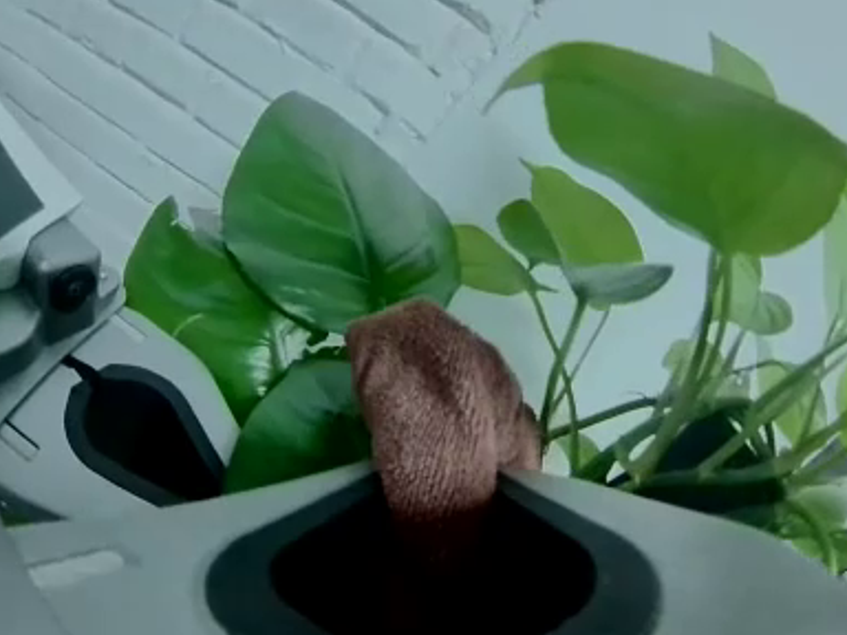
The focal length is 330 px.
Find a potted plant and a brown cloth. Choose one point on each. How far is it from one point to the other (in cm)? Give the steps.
Potted plant: at (323, 232), depth ~ 15.9 cm
Brown cloth: at (446, 413), depth ~ 8.6 cm
Gap across the image ~ 8.8 cm
Depth gap = 15.9 - 8.6 = 7.3 cm
Total distance = sqrt(gap across the image**2 + depth gap**2) = sqrt(8.8**2 + 7.3**2) = 11.4 cm
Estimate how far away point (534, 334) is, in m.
0.472
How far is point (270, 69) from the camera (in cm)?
28.3
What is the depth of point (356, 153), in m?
0.192
